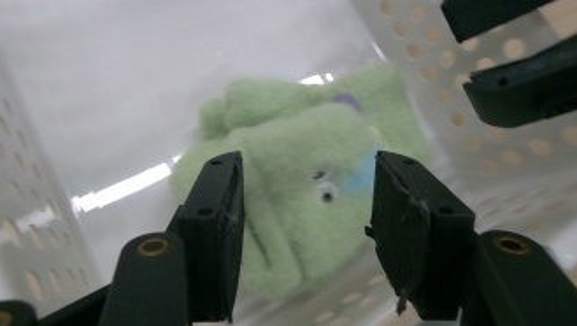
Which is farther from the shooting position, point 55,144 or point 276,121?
point 55,144

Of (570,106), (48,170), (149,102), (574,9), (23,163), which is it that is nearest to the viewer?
(570,106)

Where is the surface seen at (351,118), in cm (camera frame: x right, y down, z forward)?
(2.5, -1.8, 15.0)

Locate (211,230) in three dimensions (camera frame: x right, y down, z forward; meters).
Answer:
(-0.014, 0.013, 0.071)

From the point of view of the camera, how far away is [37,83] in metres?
0.17

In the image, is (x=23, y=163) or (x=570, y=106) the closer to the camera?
(x=570, y=106)

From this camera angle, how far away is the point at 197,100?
0.640 ft

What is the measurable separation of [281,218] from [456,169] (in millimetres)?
130

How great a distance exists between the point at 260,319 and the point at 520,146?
0.15 metres

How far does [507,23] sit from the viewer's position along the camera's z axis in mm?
167

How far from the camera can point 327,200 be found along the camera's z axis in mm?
151

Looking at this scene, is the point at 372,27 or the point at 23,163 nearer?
the point at 23,163

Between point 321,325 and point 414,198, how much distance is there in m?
0.10

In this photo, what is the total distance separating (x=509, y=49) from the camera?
17.2cm

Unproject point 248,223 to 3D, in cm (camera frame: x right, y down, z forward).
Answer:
(-1.5, 2.2, 14.0)

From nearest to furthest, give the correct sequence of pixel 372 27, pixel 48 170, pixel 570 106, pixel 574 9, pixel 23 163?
pixel 570 106 < pixel 23 163 < pixel 48 170 < pixel 372 27 < pixel 574 9

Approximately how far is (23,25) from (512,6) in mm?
218

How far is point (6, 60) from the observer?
0.570 feet

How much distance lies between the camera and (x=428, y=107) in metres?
0.22

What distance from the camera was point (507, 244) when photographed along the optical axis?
6.9 centimetres

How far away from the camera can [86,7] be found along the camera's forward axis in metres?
0.19
